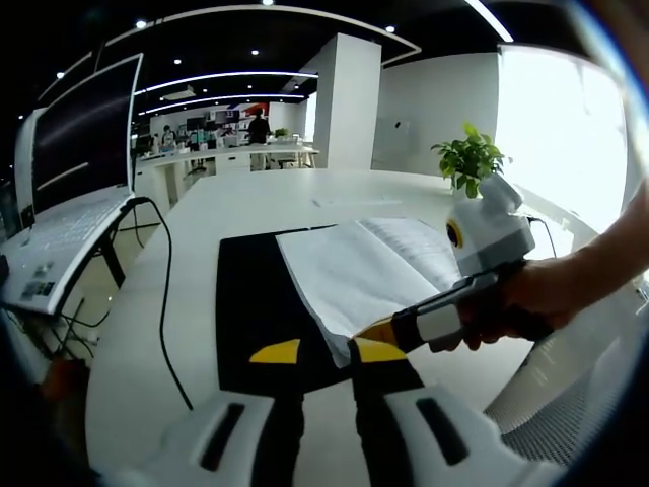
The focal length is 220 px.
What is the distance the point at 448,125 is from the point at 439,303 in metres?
3.173

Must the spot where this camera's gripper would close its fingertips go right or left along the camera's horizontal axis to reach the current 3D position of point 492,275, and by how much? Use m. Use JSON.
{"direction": "right", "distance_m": 0.116}

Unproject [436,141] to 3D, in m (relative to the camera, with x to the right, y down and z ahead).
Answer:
(1.573, -1.470, 2.537)

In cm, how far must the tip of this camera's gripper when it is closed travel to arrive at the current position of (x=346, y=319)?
13.2

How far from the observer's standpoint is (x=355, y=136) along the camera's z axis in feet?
9.178

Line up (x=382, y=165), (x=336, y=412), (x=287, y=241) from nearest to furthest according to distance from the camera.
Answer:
(x=336, y=412)
(x=287, y=241)
(x=382, y=165)

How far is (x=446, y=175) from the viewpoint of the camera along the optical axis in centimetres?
87.4

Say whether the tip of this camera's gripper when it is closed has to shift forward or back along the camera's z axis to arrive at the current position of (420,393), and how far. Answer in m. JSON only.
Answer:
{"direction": "back", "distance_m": 0.058}

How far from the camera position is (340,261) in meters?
0.348

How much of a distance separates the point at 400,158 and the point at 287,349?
11.989ft

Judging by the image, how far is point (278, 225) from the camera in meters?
0.463

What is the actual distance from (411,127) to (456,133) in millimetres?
878

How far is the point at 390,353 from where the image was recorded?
92 mm

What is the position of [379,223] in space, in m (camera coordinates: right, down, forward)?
(0.117, -0.045, 0.467)

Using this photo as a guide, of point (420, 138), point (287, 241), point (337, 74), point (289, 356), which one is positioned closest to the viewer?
point (289, 356)

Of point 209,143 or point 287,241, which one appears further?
point 209,143

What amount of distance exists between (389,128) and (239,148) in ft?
8.073

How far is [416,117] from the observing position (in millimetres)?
2752

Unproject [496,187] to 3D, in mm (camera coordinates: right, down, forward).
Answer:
(137, -46, 129)

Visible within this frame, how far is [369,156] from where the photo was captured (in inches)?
120.12

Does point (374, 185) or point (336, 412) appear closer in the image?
point (336, 412)

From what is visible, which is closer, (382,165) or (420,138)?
(420,138)

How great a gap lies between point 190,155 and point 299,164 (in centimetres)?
195.8

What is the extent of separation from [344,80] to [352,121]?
2.062 ft

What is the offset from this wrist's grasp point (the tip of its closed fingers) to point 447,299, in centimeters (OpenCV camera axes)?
(8.3, -1.8, 1.8)

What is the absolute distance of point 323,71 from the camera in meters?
2.439

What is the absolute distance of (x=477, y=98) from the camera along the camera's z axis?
5.801 feet
